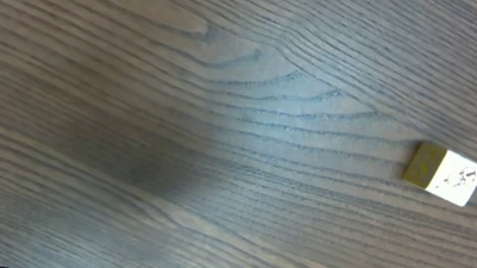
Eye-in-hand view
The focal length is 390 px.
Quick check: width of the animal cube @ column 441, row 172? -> Probably around 2.9 centimeters.
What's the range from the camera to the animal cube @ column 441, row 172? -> Looks like 25.1 centimeters.
